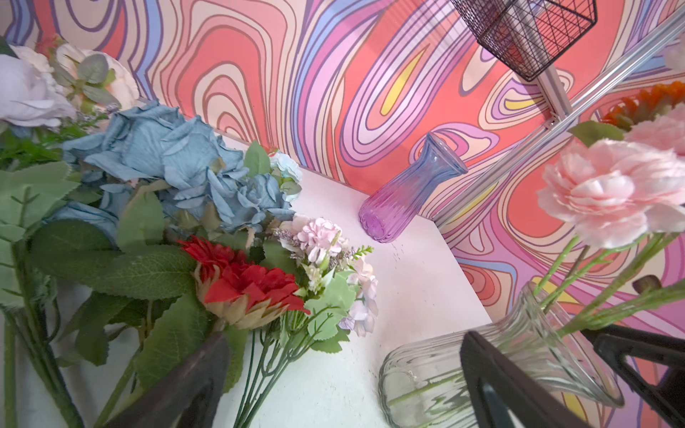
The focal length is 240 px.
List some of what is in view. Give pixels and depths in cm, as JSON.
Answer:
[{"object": "purple-blue vase", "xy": [407, 200], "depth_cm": 47.4}, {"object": "red gerbera", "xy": [244, 285], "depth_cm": 14.9}]

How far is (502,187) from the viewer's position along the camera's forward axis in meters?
0.75

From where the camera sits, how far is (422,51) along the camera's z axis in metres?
0.48

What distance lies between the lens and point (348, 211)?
0.54m

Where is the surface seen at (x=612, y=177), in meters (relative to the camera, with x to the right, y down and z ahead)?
(0.176, -0.020, 0.157)

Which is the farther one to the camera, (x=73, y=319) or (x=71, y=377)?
(x=71, y=377)

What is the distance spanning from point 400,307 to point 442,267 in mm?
272

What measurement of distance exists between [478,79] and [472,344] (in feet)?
2.05

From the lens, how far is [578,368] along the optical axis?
0.586 ft

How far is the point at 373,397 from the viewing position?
0.988ft

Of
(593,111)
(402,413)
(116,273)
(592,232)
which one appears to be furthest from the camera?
(593,111)

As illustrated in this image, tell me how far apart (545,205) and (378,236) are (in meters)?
0.35

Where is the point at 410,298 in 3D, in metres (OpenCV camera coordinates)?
(0.129, 0.164, 0.474)

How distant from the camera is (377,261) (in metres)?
0.49

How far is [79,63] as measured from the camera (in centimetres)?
27.5

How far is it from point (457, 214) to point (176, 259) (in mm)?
852

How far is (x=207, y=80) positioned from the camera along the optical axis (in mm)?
410

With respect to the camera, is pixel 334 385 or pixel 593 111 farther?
pixel 593 111
